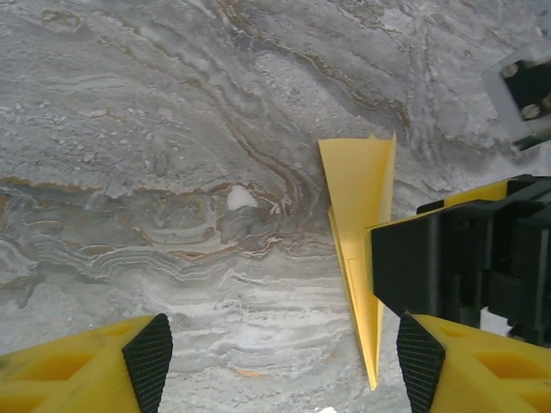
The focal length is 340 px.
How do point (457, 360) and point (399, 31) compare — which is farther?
point (399, 31)

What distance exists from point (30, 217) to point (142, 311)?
78 millimetres

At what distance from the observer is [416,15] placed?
1.296 ft

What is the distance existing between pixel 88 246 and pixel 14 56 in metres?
0.121

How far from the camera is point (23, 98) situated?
192 millimetres

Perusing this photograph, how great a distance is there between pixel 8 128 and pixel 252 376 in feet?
0.662

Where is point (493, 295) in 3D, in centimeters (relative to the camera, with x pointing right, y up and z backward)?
(8.7, -3.6, -13.5)

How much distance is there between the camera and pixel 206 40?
10.11 inches

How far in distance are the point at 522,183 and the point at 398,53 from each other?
22.9 cm

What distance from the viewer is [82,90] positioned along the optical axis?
0.682 ft

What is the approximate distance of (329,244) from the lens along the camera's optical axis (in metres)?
0.259

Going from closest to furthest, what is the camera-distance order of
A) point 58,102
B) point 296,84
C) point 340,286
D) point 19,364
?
point 19,364 → point 58,102 → point 340,286 → point 296,84

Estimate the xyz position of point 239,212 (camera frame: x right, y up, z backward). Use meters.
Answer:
(-0.028, -0.004, -0.234)

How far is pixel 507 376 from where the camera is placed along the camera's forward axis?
69 mm

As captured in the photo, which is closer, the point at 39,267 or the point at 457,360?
the point at 457,360

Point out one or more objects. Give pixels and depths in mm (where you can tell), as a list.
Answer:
- plane [360, 249]
- table [129, 130]: 214 mm

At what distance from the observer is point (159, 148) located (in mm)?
220

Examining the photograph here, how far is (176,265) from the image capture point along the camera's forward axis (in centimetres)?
20.6
